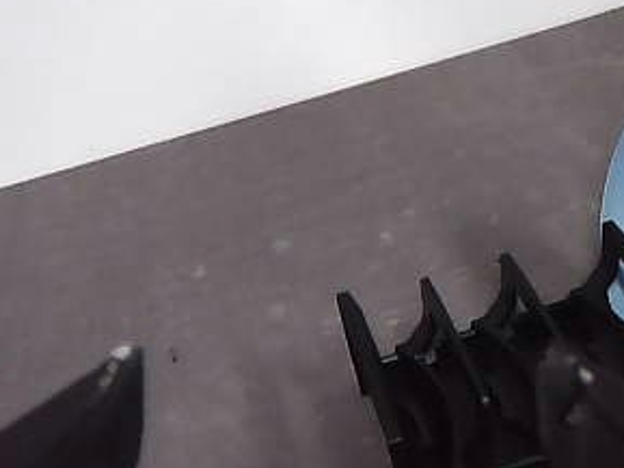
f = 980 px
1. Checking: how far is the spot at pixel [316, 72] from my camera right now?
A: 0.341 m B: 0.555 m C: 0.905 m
C
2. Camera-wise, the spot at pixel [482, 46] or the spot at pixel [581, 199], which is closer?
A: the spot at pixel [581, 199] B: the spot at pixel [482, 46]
A
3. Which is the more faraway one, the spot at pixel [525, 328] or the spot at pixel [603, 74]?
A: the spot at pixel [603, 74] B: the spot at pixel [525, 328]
A
